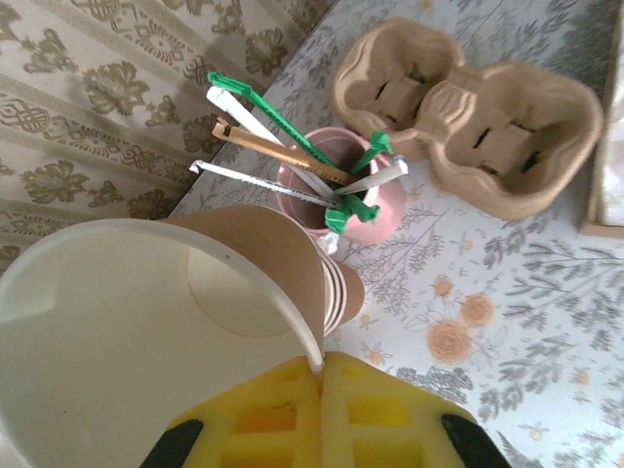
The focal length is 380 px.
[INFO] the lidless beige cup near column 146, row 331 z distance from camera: 14.0 cm
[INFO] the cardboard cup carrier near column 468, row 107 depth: 30.6 cm
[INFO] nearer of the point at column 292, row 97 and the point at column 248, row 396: the point at column 248, row 396
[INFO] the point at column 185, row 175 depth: 57.7 cm
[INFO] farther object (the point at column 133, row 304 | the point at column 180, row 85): the point at column 180, row 85
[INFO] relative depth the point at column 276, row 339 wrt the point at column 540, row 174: -11.5 cm
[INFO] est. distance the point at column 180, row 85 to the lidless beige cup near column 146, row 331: 41.1 cm
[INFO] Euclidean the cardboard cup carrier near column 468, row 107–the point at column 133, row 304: 28.5 cm
